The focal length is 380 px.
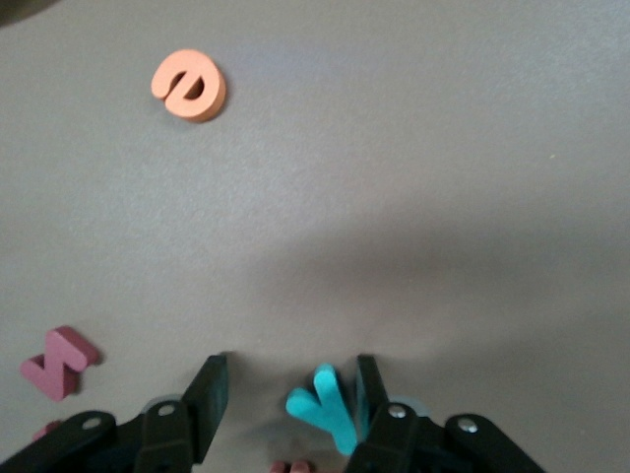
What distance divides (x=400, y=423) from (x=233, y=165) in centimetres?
11.1

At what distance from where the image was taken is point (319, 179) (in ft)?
0.500

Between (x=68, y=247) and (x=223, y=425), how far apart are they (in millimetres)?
100

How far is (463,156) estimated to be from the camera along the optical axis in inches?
5.85

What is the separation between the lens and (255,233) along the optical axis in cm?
15.5

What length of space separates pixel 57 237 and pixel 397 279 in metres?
0.143

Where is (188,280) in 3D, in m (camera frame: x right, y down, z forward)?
(-0.053, 0.018, 0.158)

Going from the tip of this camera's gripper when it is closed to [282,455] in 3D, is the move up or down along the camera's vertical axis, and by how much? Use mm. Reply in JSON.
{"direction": "down", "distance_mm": 31}

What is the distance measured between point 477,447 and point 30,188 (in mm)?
190

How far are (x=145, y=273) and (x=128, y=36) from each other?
0.097 metres

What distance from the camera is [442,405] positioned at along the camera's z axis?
0.503 ft

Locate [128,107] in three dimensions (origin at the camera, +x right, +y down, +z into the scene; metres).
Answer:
(-0.078, -0.054, 0.156)

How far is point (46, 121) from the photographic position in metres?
0.158

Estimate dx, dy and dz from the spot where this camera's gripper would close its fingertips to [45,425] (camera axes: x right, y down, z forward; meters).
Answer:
(-0.108, 0.022, 0.001)

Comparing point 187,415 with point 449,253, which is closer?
point 187,415

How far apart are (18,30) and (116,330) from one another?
13.1 cm

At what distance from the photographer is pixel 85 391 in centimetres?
16.3

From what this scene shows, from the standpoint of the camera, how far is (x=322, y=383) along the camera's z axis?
146 mm

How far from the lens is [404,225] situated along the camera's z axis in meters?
0.151

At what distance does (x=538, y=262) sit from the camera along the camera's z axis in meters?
0.148

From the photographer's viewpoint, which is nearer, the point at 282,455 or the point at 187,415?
the point at 187,415

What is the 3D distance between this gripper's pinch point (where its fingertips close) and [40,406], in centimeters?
11.1

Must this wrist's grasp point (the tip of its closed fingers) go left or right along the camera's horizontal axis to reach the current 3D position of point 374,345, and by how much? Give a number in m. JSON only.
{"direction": "right", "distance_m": 0.034}

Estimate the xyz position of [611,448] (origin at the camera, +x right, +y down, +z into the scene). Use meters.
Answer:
(0.116, 0.083, 0.150)
